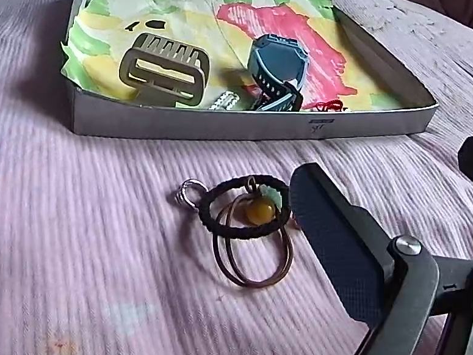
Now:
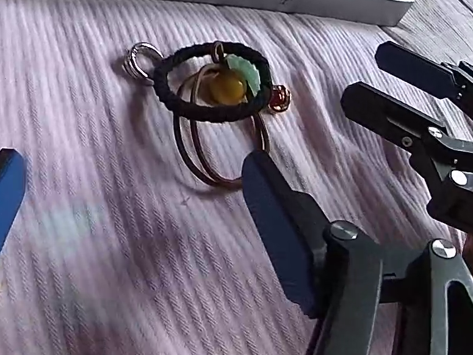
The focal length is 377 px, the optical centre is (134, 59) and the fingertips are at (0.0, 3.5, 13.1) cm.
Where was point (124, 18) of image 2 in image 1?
[177, 159]
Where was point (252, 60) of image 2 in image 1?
[278, 188]
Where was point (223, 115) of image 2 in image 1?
[251, 234]
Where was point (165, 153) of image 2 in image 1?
[206, 263]
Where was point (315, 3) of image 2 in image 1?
[342, 128]
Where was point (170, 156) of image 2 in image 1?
[210, 265]
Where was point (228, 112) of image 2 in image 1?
[253, 232]
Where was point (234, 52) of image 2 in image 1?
[264, 182]
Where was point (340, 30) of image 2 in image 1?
[366, 147]
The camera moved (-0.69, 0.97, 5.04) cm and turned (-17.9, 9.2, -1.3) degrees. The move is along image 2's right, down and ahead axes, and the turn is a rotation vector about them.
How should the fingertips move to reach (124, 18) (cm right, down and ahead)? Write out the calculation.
Match in image 1: (177, 159)
Lens distortion: too large to triangulate
Depth by eye ≈ 19.4 cm
Right of the camera = (x − centre x) × depth / focal length = (124 − 134) × 19.4 / 377 = -0.5 cm
Down from the camera = (y − centre y) × depth / focal length = (18 − 59) × 19.4 / 377 = -2.1 cm
Offset = (right, down, depth) − fingertips = (-0.5, -2.1, 19.4) − (0.0, 3.5, 13.1) = (-0.5, -5.6, 6.3) cm
Is that point where the fingertips would close? no
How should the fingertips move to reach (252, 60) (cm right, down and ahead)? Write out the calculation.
Match in image 1: (278, 188)
Lens distortion: too large to triangulate
Depth by eye ≈ 16.4 cm
Right of the camera ≈ 5.3 cm
Down from the camera ≈ 0.0 cm
Offset = (right, down, depth) − fingertips = (5.3, 0.0, 16.4) − (0.0, 3.5, 13.1) = (5.3, -3.5, 3.3) cm
Is that point where the fingertips would close? no
